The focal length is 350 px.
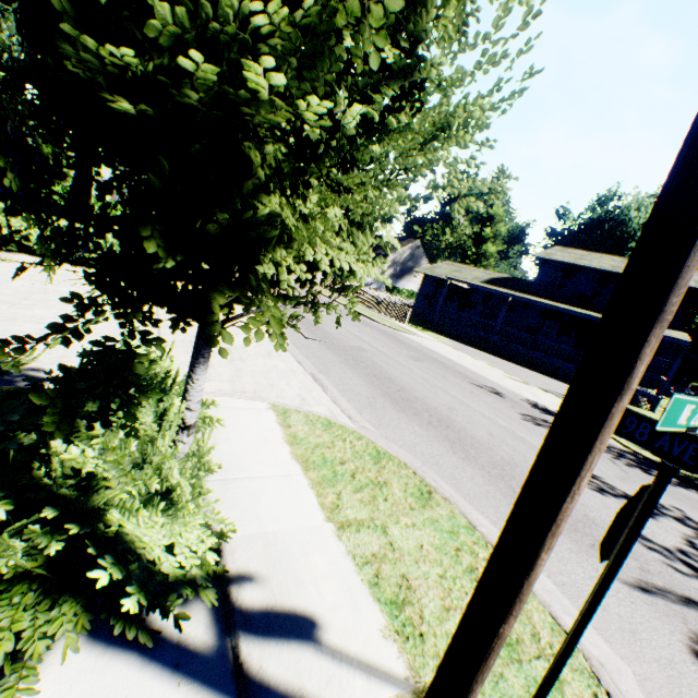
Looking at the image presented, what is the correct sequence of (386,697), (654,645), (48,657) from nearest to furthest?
(48,657) < (386,697) < (654,645)

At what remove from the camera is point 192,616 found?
7.99ft

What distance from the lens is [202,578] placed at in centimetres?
240

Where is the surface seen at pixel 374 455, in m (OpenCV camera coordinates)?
(0.40, 1.65, 5.41)

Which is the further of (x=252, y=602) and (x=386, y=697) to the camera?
(x=252, y=602)

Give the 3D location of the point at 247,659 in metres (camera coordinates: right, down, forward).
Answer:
(-0.67, 2.03, 2.29)

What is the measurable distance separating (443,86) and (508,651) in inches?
161

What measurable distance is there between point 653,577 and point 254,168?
22.0 feet

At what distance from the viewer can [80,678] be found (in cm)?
196

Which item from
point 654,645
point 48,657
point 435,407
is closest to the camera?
point 48,657

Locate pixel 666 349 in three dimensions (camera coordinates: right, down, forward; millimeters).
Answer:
(21592, 37, 23703)

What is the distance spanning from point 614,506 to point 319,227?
7.70 metres

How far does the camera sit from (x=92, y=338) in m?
6.70

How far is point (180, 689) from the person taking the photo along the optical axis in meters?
2.04

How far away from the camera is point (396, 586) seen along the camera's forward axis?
3191 mm

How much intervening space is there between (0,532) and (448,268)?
37.1 meters

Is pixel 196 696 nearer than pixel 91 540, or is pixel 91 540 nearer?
pixel 196 696

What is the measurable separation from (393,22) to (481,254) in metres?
47.9

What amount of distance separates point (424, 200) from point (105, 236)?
159 cm

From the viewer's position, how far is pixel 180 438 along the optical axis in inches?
121

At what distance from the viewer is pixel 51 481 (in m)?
2.31

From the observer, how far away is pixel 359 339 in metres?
14.8

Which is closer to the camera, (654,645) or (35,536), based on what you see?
(35,536)
